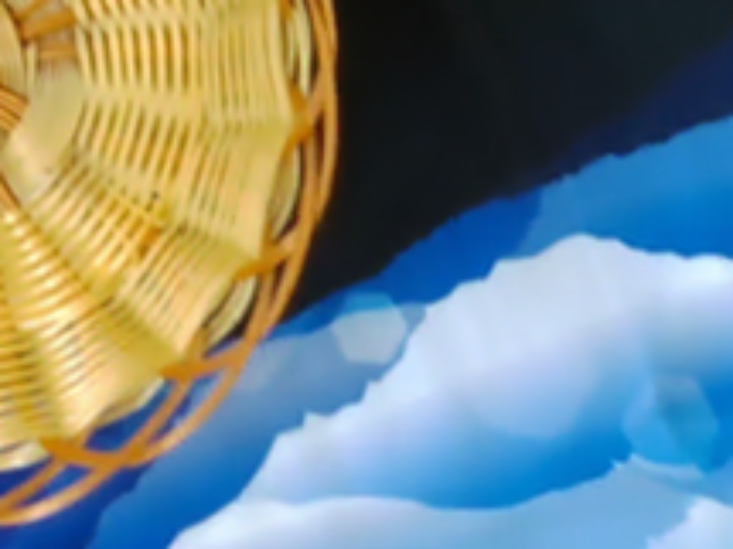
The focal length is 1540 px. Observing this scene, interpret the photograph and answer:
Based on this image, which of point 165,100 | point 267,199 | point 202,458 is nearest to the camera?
point 267,199

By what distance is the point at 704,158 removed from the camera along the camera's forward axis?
379 millimetres

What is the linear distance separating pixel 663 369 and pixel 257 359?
10.5 centimetres

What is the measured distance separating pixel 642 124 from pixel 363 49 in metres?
0.07

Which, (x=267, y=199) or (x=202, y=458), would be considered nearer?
(x=267, y=199)

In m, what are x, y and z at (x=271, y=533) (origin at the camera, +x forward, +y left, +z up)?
(0.411, 0.025, -0.068)

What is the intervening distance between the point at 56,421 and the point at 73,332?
2.3cm

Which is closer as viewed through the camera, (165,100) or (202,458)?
(165,100)

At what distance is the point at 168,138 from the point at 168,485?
0.306ft

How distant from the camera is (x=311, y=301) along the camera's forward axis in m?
0.40

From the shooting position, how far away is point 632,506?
0.40 meters

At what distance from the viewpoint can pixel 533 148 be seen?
0.38 metres

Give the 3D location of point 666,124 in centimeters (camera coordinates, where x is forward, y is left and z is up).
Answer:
(37.9, -7.5, 3.7)

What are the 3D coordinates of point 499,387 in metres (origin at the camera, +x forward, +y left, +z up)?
(0.395, -0.034, -0.029)

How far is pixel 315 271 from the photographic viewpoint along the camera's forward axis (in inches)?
15.69

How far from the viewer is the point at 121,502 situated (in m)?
0.41

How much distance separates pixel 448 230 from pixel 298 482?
0.08m

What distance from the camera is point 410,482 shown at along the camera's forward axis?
1.321 feet

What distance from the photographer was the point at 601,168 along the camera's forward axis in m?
0.38

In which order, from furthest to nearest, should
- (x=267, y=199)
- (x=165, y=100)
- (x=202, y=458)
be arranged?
(x=202, y=458)
(x=165, y=100)
(x=267, y=199)

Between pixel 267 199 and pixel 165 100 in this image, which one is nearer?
pixel 267 199

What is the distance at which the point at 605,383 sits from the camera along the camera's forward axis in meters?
0.39

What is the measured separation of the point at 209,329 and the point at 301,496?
0.06 meters
